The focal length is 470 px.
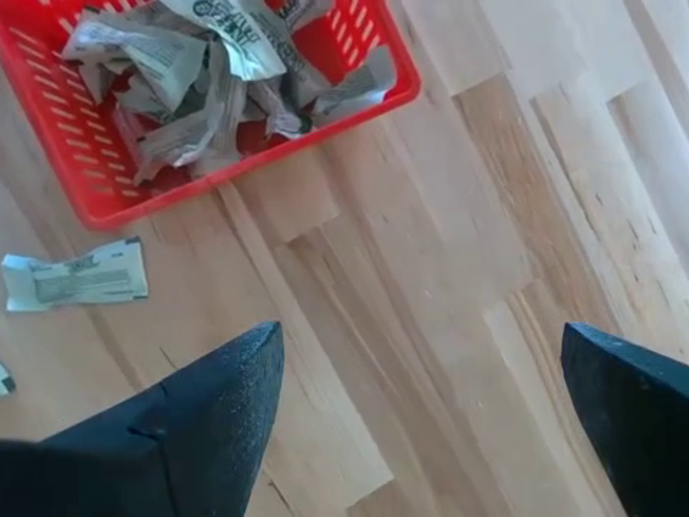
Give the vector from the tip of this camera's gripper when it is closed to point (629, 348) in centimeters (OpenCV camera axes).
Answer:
(3.5, -0.2, -2.3)

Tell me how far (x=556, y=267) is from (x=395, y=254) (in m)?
0.099

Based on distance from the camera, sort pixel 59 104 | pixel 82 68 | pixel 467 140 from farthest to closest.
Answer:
pixel 467 140
pixel 82 68
pixel 59 104

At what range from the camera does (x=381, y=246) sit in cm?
26.0

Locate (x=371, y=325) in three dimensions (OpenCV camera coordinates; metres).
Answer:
(0.015, 0.037, 0.258)

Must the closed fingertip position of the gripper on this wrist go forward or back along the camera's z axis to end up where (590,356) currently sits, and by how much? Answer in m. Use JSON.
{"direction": "back", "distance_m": 0.018}

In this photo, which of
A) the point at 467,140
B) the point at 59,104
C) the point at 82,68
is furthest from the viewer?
the point at 467,140

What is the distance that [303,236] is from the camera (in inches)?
10.04

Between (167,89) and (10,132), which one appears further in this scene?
(10,132)

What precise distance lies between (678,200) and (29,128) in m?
0.371

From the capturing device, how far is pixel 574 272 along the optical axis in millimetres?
272

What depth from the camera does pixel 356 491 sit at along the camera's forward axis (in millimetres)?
255

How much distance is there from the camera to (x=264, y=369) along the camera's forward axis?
0.094 meters

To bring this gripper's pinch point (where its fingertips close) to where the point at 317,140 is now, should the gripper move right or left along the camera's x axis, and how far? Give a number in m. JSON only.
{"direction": "left", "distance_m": 0.031}

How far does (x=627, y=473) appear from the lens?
79 mm

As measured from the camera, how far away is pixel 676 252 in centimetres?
27.9

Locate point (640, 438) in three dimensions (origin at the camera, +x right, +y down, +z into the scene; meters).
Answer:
(0.051, 0.031, 0.075)

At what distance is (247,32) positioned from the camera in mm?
217

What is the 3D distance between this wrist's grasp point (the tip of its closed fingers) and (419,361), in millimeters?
159

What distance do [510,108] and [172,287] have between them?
0.703 ft

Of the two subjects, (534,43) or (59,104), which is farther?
(534,43)

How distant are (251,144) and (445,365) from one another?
16.1 centimetres

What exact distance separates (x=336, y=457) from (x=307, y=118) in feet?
0.595

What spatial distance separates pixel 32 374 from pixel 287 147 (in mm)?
168

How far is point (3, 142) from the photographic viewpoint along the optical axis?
0.785 feet

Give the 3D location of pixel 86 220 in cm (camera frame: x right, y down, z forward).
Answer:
(-9.9, -1.5, 18.8)

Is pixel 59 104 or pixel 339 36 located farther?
pixel 339 36
